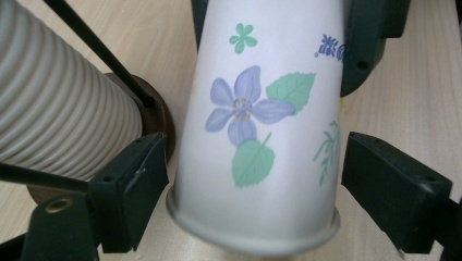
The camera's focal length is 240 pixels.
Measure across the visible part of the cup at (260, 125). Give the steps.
True span ≈ 4.8 cm
Edges: (186, 123), (338, 129)
Span in pixels = √((338 − 186)² + (129 − 123)²) = 152 px
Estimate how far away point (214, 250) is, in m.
0.135
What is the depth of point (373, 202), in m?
0.070
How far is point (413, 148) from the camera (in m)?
0.137
